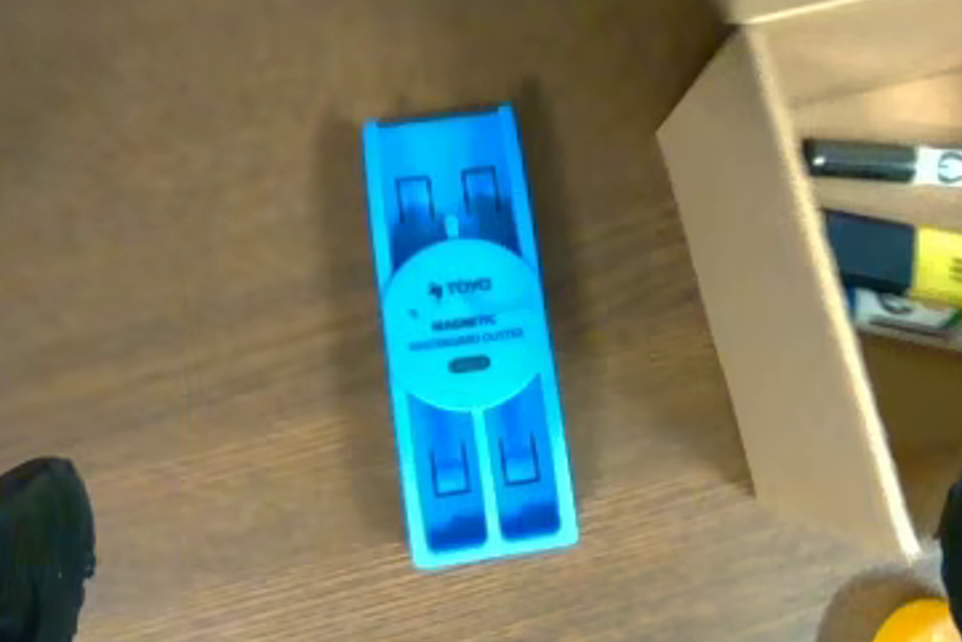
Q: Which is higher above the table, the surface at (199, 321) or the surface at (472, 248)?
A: surface at (472, 248)
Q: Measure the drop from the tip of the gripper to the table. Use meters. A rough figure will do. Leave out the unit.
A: 0.20
